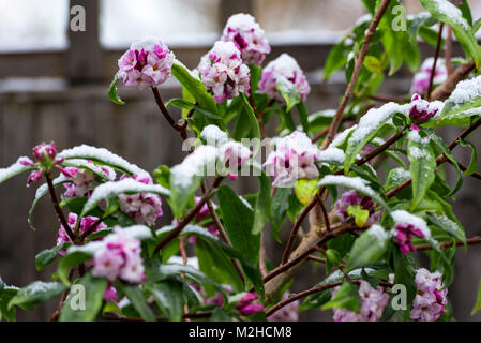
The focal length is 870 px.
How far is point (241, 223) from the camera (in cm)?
74.0
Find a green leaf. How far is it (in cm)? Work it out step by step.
Pixel: (120, 190)
Edges: (87, 200), (168, 190)
Size in pixels = √((168 − 87)² + (200 − 190)²) = 82 px
Physical size ≈ 6.5 cm
Depth = focal length × physical size / size in pixels = 870 × 6.5 / 82 = 69.0 cm
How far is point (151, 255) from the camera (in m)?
0.71
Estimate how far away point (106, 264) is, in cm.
63.7
